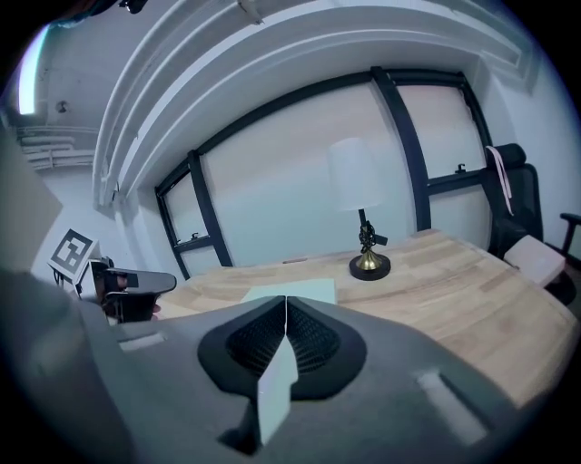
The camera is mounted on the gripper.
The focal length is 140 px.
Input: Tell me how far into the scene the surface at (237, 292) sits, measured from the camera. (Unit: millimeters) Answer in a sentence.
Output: The range from the camera to the surface at (237, 292) is 472 mm.
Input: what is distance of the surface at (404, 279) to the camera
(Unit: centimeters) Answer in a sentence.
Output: Along the camera's viewing axis, the surface at (404, 279) is 27.8 cm out.
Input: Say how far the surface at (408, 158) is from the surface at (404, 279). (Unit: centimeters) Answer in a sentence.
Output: Measured point to point, the surface at (408, 158) and the surface at (404, 279) are 77.1 cm apart.
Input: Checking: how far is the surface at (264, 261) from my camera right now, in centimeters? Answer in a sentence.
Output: The distance between the lens and the surface at (264, 261) is 112.6 cm.
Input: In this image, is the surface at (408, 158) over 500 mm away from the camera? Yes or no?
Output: Yes.
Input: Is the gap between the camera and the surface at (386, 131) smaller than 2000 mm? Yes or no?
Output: Yes.
